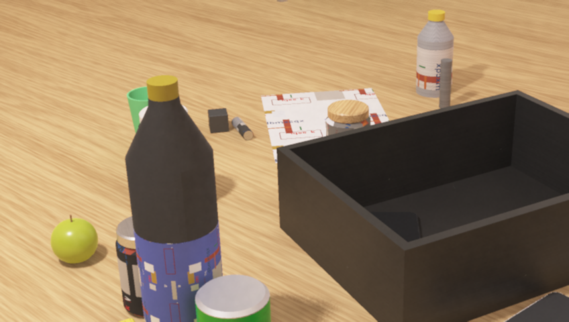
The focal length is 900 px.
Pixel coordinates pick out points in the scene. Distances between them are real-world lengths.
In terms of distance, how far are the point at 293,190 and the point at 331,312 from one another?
18.3 cm

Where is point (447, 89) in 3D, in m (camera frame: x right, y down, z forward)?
(0.286, -0.125, 1.572)

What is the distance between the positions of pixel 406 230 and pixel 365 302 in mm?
175

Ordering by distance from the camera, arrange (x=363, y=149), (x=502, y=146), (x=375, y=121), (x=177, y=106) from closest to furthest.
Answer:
(x=177, y=106), (x=363, y=149), (x=502, y=146), (x=375, y=121)

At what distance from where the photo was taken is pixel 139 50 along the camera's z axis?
1.95 meters

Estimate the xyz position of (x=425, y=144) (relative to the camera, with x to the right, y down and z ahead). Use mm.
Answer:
(199, -23, 1273)

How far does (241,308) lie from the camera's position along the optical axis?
864 millimetres

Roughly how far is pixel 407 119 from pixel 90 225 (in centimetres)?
45.2

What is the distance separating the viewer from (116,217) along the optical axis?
1270mm

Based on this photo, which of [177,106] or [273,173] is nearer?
[177,106]

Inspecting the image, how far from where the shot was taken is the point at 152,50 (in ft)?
6.39

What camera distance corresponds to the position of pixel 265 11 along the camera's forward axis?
7.216 feet

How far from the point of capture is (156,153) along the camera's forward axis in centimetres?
85.8

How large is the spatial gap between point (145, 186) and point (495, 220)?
38.4 centimetres

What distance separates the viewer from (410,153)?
126.7 centimetres

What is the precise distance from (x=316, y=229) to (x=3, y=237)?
439 mm

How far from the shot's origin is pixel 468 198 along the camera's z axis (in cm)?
127.6

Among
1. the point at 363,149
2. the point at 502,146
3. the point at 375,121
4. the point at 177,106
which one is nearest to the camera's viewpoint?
the point at 177,106

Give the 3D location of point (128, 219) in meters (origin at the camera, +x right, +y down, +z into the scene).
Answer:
(-0.180, 0.068, 1.038)

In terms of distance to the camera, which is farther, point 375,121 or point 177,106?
point 375,121

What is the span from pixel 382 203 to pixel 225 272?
269 millimetres

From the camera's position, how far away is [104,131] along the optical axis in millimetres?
1553

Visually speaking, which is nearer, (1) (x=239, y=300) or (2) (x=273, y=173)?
(1) (x=239, y=300)
